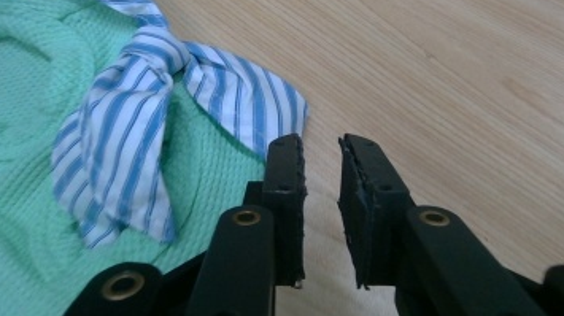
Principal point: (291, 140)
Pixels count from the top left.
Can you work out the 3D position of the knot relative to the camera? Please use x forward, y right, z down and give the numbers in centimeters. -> 12.1, -4.8, -3.4
